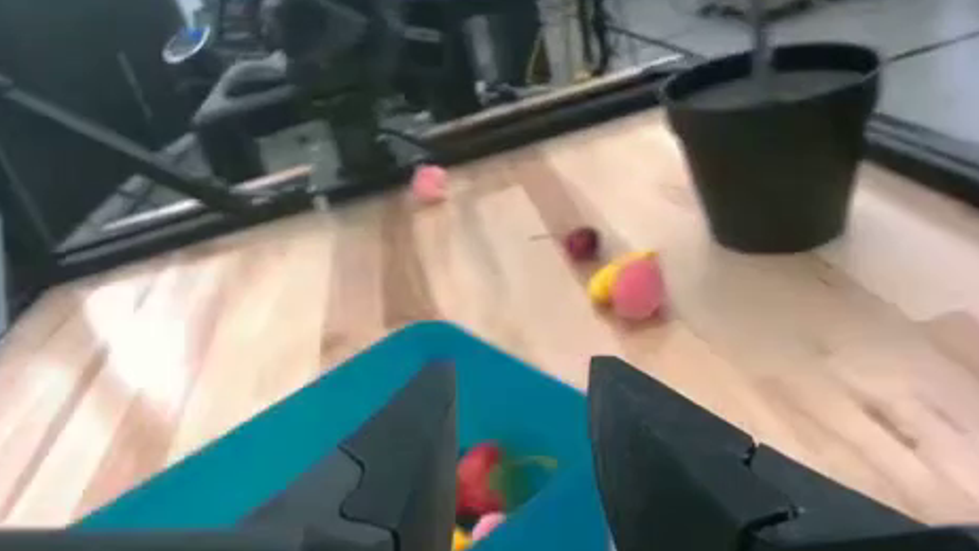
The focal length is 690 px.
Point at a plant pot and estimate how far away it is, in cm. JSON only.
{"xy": [774, 143], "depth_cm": 37.1}
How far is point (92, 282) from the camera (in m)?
0.702
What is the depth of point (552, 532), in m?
0.217
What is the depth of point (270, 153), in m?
1.064
